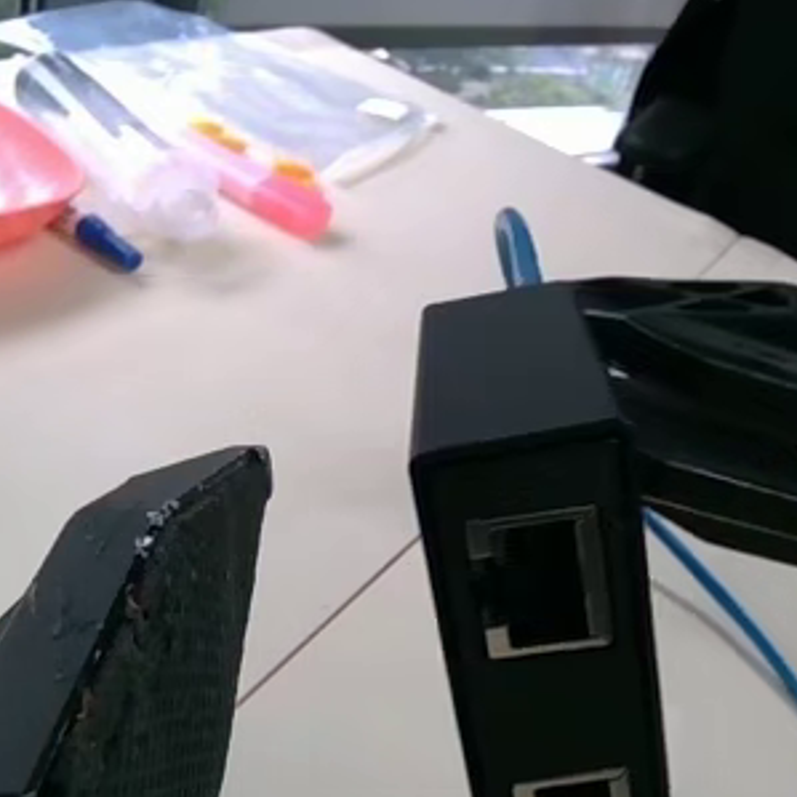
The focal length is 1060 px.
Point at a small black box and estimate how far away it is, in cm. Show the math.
Location: (534, 649)
Edges: (441, 632), (649, 598)
Apparent size = √((649 − 441)² + (632 − 598)²) = 211 px
Physical size ≈ 1.9 cm
Depth = focal length × physical size / apparent size = 1060 × 1.9 / 211 = 9.5 cm
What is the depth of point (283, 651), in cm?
28.8
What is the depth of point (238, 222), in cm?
51.7
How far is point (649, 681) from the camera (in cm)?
9.8
